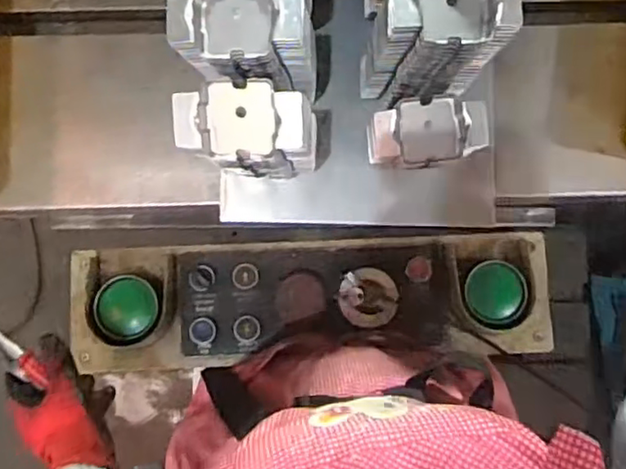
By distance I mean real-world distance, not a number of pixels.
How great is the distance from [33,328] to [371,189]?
129.7cm

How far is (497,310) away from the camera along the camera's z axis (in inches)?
28.39

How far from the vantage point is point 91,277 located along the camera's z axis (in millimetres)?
720

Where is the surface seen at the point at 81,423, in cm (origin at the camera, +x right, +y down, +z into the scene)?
(-20.3, 16.6, 55.1)

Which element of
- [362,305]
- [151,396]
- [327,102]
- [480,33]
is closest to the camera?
[480,33]

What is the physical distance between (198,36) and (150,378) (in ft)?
3.924

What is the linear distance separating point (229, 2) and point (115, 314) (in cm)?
46.7

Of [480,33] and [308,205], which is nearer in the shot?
[480,33]

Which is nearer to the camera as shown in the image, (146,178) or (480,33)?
(480,33)

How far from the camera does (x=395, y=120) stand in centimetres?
51.7

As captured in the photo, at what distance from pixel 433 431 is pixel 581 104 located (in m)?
0.421

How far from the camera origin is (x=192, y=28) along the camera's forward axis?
1.390ft

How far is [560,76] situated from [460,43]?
22.6cm

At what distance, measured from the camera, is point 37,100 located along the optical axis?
61.2 centimetres

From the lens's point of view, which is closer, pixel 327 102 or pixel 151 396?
pixel 327 102

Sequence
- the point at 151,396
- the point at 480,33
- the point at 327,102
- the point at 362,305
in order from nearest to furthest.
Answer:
the point at 480,33
the point at 327,102
the point at 362,305
the point at 151,396

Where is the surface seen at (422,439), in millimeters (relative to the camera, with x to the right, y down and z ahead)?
(57, 107, 327)

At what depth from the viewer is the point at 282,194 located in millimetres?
613

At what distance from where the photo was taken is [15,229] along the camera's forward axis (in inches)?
62.24

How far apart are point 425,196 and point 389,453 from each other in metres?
0.341

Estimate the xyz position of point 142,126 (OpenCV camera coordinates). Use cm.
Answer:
(-16.8, -10.7, 62.0)

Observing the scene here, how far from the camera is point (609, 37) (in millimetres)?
596

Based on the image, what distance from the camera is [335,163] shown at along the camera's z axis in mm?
607
